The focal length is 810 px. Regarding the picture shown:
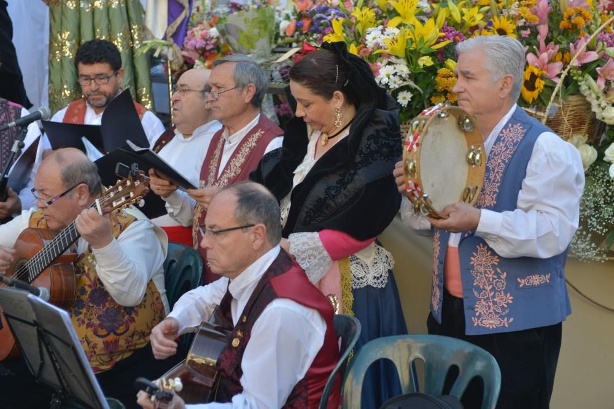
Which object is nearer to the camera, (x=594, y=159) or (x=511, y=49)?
(x=511, y=49)

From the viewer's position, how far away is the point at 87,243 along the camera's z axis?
3.43m

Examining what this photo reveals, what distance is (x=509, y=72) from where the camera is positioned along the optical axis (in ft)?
9.51

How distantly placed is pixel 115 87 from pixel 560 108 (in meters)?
2.59

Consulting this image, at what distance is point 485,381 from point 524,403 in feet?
1.71

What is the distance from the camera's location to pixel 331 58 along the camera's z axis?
3.33m

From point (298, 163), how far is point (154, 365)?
41.5 inches

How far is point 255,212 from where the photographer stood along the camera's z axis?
2654 mm

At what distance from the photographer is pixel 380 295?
341 cm

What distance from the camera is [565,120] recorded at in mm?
3645

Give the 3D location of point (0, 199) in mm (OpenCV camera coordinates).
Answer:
(-1560, -25, 4152)

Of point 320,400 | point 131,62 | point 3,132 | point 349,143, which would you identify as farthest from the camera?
point 131,62

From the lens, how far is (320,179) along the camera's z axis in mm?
3363

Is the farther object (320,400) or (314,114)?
(314,114)

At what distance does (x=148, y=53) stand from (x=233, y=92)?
209 centimetres

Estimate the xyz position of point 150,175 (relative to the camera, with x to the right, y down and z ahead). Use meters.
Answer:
(-0.70, -0.13, 3.66)

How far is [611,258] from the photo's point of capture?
3756 mm

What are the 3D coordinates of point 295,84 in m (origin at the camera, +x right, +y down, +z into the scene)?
(-0.05, -0.49, 3.35)

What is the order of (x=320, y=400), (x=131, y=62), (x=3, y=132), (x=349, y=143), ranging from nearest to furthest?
(x=320, y=400), (x=349, y=143), (x=3, y=132), (x=131, y=62)

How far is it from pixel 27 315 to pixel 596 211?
95.6 inches

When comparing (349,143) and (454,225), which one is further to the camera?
(349,143)

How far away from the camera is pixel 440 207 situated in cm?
277

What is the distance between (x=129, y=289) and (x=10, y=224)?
81cm
